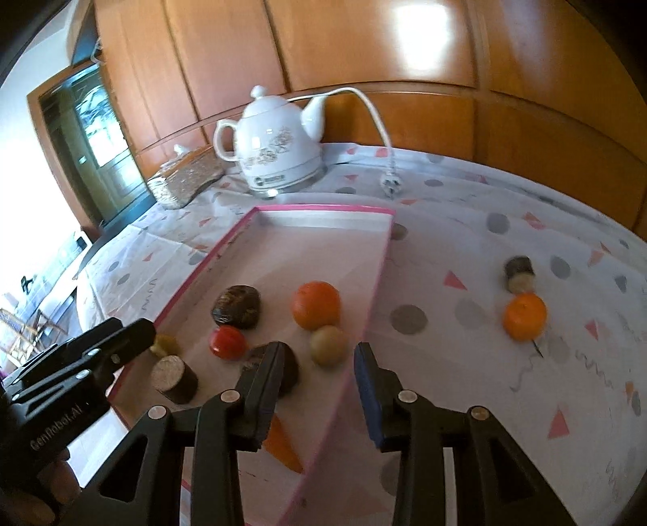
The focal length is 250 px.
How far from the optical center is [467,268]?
0.707ft

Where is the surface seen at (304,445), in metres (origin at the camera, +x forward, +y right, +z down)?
(0.136, -0.009, 0.106)

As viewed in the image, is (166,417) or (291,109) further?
(291,109)

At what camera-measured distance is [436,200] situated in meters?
0.303

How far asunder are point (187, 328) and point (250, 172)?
11.13 inches

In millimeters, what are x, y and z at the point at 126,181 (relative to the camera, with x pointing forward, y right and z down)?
(2896, -3096, -1620)

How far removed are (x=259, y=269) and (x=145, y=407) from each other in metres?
0.190

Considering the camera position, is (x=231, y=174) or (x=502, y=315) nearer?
(x=502, y=315)

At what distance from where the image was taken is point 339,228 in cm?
28.9

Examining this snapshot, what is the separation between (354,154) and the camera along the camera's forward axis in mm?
414

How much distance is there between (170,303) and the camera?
21.8 centimetres

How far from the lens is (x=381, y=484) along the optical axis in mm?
111

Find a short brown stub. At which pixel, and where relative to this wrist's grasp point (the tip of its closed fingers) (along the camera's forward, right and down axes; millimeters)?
(519, 273), offset (42, 182, -44)

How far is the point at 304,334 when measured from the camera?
0.199 m

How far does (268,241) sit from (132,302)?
0.733 feet

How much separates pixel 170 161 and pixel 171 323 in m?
0.476

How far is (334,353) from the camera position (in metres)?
0.162

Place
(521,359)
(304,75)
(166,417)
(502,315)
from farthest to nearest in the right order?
(304,75), (502,315), (521,359), (166,417)
